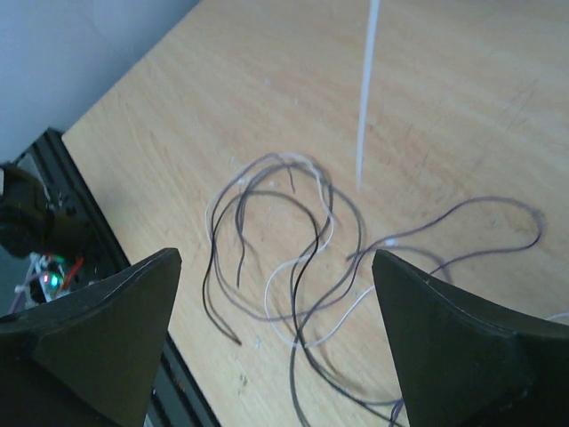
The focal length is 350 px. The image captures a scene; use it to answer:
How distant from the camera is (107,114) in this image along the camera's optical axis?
2.067 ft

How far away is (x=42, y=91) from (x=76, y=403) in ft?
2.508

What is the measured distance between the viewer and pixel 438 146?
37.1 centimetres

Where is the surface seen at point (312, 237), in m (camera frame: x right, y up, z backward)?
(0.028, -0.024, -0.383)

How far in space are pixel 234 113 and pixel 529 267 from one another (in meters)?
0.401

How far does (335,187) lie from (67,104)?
0.606 m

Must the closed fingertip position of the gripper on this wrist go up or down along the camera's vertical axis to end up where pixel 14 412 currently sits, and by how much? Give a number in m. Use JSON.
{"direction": "down", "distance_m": 0.017}

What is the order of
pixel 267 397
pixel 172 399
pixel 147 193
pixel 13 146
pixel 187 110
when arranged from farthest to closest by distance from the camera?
pixel 13 146
pixel 187 110
pixel 147 193
pixel 172 399
pixel 267 397

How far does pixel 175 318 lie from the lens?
0.406 metres

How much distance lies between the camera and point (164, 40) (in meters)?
0.657

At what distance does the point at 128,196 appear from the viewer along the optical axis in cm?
51.9

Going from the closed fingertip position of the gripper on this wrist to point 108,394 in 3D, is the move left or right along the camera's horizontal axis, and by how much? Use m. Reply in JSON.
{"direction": "left", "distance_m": 0.040}

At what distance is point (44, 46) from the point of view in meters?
0.614

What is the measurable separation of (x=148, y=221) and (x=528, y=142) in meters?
0.459

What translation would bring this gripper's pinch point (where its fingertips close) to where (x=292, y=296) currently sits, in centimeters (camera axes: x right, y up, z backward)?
(1.1, -6.6, -21.5)

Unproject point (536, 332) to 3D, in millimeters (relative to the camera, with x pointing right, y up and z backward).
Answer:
(48, -22, -66)

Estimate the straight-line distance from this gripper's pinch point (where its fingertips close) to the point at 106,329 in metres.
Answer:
0.074

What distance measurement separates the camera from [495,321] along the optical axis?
0.075 m

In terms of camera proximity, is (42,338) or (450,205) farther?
(450,205)

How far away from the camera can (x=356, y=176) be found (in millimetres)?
393

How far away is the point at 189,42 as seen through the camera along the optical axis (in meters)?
0.622

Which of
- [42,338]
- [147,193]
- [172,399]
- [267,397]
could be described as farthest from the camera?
[147,193]

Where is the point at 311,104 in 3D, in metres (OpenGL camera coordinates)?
(0.033, 0.146, -0.458)

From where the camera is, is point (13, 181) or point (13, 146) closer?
point (13, 181)

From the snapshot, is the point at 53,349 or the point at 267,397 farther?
the point at 267,397

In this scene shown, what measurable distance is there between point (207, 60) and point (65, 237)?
0.350 metres

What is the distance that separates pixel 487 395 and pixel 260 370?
12.15 inches
